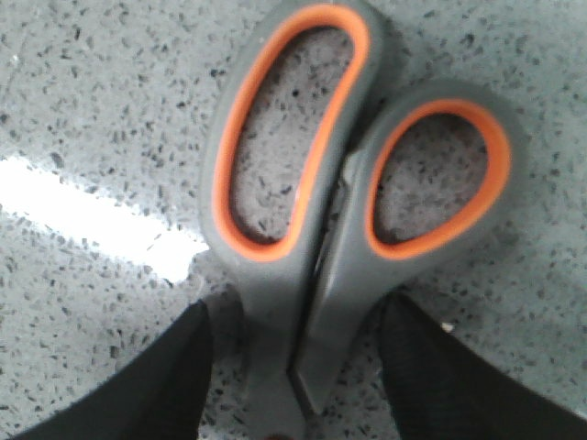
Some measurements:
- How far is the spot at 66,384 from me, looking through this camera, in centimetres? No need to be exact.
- That's 12 centimetres.
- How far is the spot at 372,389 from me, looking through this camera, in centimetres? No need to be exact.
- That's 13 centimetres.
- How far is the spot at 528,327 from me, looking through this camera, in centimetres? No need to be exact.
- That's 13 centimetres.
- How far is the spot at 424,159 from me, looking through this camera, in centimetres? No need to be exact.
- That's 12 centimetres.
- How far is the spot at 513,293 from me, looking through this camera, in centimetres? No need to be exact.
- That's 12 centimetres.
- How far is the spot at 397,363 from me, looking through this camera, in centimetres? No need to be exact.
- That's 10 centimetres.
